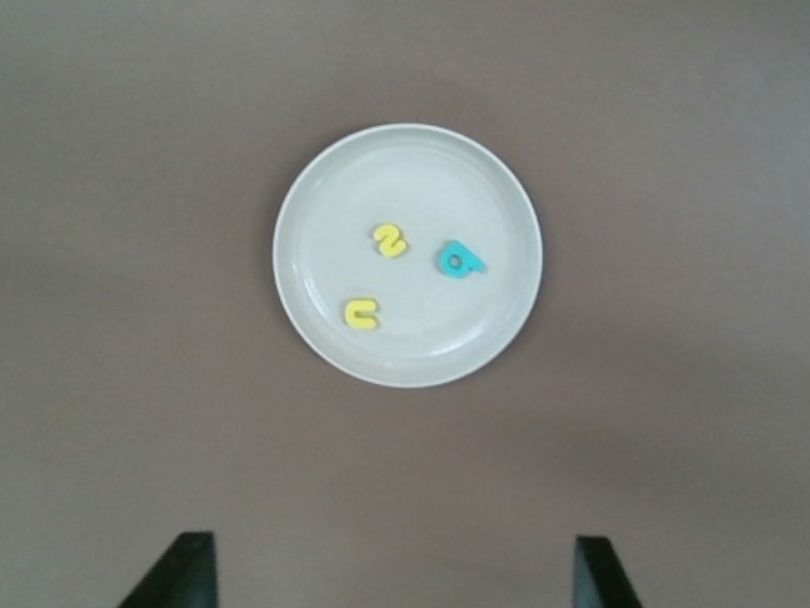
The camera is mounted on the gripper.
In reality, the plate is 20.1 centimetres wide.
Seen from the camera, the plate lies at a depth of 53.7 centimetres.
